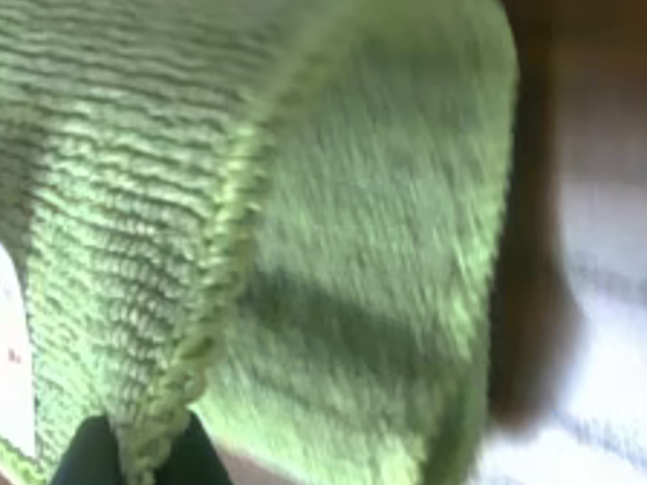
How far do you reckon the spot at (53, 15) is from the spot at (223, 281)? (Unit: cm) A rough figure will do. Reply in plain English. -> The direct distance between the spot at (53, 15) and the spot at (223, 281) works out to 5 cm.
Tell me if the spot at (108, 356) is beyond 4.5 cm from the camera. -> Yep
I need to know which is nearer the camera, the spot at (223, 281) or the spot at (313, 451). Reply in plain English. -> Comparing the spot at (223, 281) and the spot at (313, 451), the smaller distance from the camera belongs to the spot at (223, 281).
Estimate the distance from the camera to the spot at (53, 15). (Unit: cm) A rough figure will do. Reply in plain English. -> The estimated depth of the spot at (53, 15) from the camera is 11 cm.
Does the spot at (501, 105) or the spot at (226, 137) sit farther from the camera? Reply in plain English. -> Looking at the spot at (501, 105) and the spot at (226, 137), the one further back is the spot at (501, 105).
